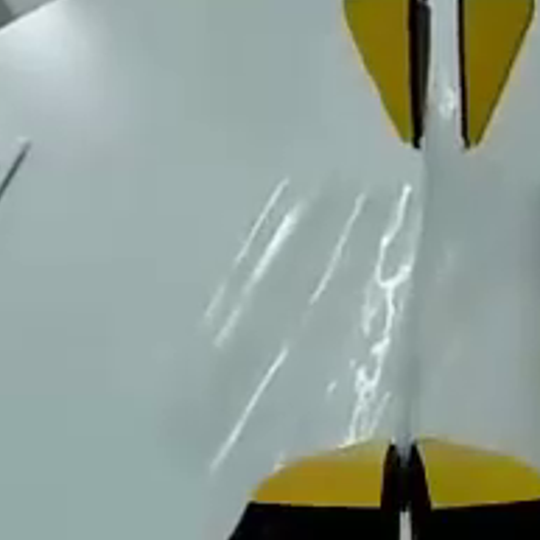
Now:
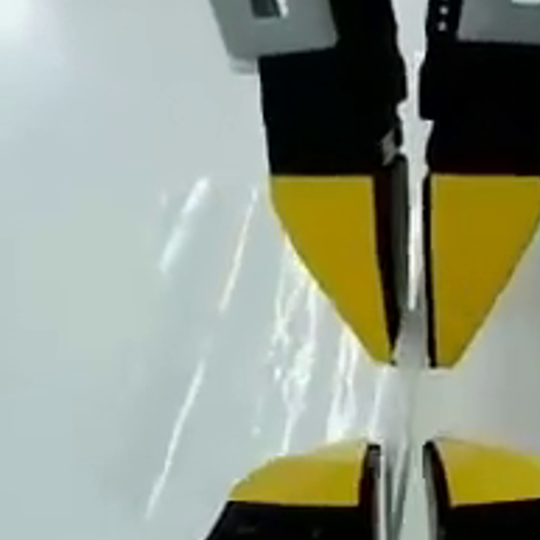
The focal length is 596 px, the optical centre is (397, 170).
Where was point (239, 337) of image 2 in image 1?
[318, 331]
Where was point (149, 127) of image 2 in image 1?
[224, 150]
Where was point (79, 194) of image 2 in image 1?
[158, 212]
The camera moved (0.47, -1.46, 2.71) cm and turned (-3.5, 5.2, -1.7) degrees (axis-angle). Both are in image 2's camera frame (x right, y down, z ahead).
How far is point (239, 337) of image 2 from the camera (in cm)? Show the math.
Match in image 1: (318, 331)
Lens distortion: too large to triangulate
Estimated depth ≈ 24.2 cm
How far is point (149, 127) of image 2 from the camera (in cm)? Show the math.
Match in image 1: (224, 150)
Lens distortion: too large to triangulate
Estimated depth ≈ 35.7 cm
